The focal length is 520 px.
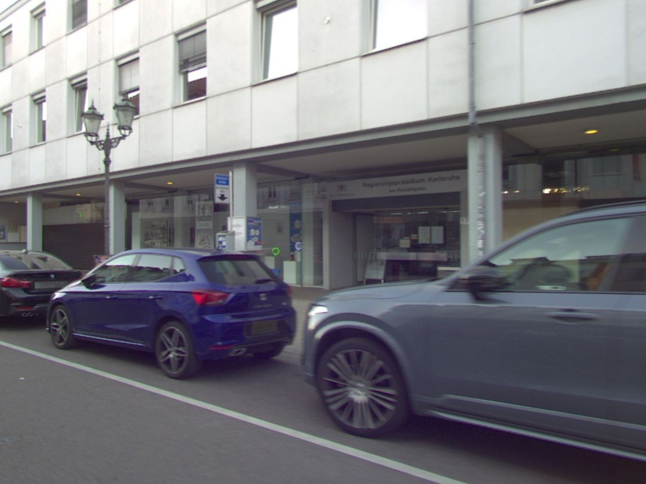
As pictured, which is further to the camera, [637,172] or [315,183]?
[315,183]

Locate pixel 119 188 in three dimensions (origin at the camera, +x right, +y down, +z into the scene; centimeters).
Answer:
(-711, -180, 1750)

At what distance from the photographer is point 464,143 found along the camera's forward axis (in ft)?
38.3

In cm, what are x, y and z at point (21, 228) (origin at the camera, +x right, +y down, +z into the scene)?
(-1596, -68, 2594)

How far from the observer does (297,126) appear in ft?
39.7

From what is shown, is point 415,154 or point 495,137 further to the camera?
point 415,154

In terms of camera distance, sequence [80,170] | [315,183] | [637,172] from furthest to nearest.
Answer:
[80,170]
[315,183]
[637,172]

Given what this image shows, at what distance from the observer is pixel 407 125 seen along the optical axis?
420 inches

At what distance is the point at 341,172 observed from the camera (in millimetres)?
15386

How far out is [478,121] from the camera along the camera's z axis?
32.0 feet

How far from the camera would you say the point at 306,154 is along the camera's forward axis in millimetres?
12697

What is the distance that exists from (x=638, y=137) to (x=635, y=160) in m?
0.62

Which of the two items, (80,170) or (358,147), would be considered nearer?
(358,147)

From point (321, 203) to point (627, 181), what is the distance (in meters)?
7.95

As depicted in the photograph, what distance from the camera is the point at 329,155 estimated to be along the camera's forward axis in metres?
12.8

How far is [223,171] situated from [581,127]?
9120 millimetres

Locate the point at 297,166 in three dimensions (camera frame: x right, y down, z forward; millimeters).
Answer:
(-737, -2032, 14410)

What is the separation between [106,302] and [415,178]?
29.6 feet

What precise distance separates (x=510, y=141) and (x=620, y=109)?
78.2 inches

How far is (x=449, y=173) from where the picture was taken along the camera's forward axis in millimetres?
13036

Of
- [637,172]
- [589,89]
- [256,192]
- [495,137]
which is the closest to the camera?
[589,89]

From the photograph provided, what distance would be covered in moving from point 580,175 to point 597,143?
527 centimetres

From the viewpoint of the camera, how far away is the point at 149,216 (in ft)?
70.2
